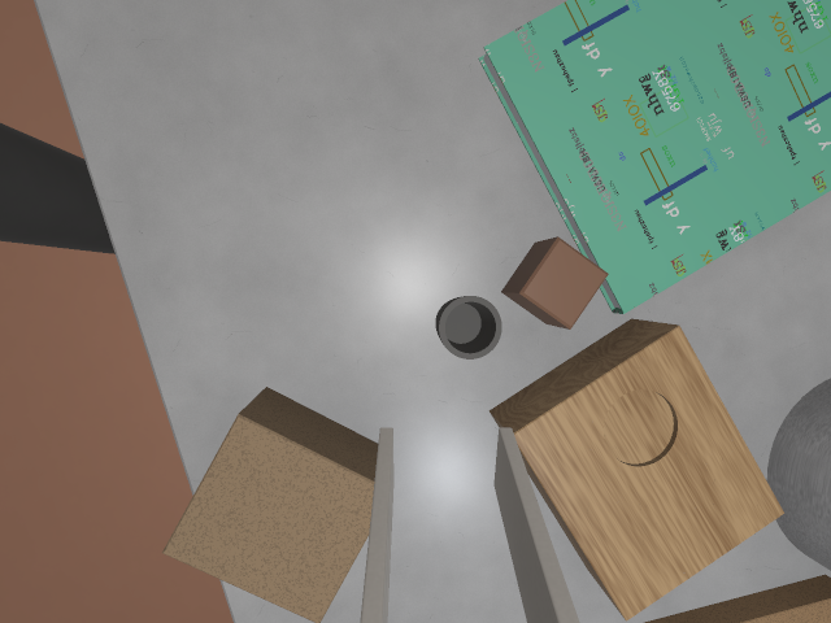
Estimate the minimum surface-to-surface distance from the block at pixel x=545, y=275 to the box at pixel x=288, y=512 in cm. ~11 centimeters.
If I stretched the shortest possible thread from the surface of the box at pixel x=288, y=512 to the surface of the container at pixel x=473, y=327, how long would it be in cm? ~6 centimeters.
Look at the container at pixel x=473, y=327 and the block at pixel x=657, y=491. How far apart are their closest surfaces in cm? ~4 centimeters.
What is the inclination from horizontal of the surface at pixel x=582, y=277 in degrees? ~0 deg.
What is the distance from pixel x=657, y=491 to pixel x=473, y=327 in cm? ~12 centimeters.
